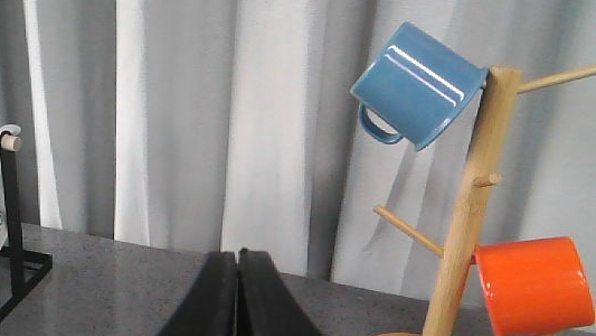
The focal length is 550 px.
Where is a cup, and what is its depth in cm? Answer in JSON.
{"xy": [418, 84], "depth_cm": 37.2}
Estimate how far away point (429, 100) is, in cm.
37.1
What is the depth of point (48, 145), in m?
0.658
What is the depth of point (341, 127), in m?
0.598
